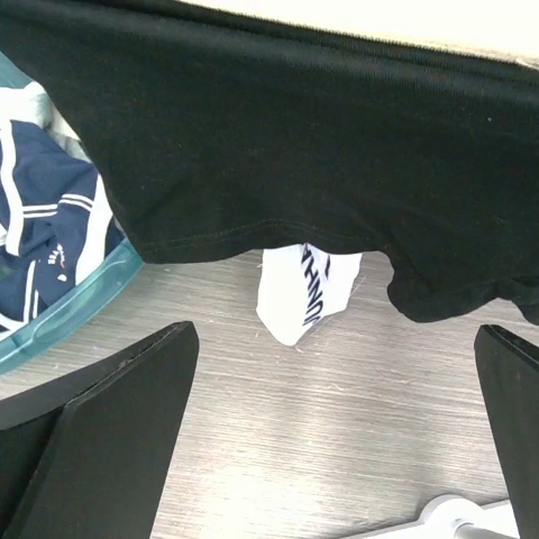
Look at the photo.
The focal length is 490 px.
Is the white garment located at x=307, y=281 to the gripper's left or to its right? Answer: left
Is the black garment located at x=531, y=182 to the gripper's left or to its right? Answer: right
Tell me the along-axis distance from the gripper's tips to the black garment located at x=531, y=182. In cm, please. Answer: 2.8
